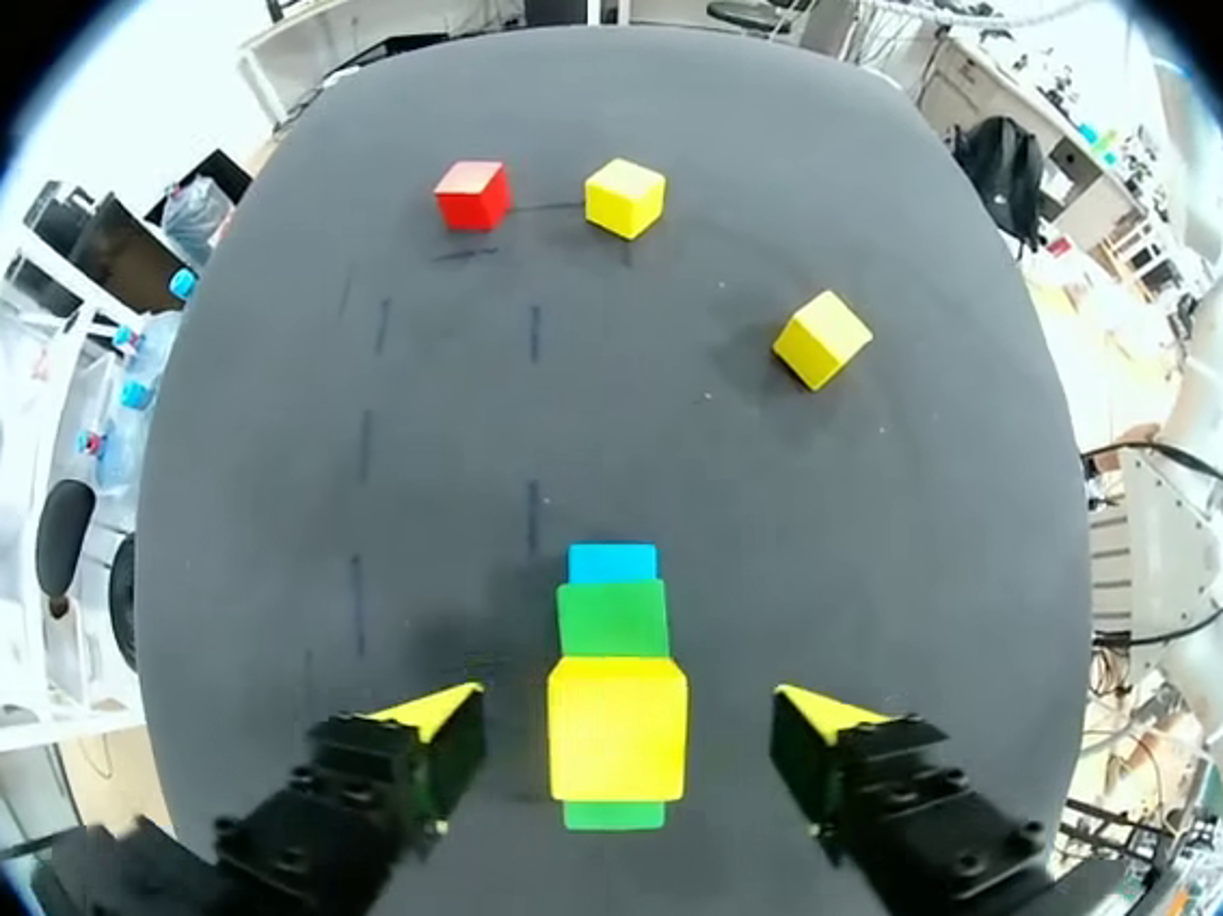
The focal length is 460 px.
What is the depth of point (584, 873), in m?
0.164
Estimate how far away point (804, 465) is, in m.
0.196
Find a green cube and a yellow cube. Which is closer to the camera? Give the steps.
Green cube: pixel (608, 621), depth ≈ 12.4 cm
Yellow cube: pixel (621, 191), depth ≈ 18.0 cm
Depths: 12.4 < 18.0
Answer: green cube
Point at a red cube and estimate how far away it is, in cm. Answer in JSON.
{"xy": [472, 191], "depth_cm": 17.8}
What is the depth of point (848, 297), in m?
0.212
